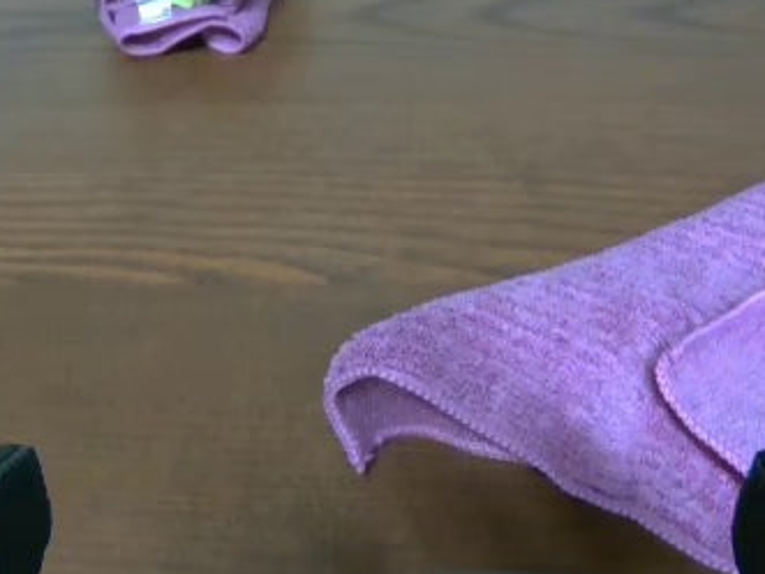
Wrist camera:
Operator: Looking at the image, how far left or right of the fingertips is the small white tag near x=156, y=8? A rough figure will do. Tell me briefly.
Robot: Estimate: 140 millimeters left.
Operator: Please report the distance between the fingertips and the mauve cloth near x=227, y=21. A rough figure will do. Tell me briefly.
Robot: Looks like 410 millimeters.
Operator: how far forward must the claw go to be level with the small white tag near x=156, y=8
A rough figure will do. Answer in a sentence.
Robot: It's 395 millimeters.
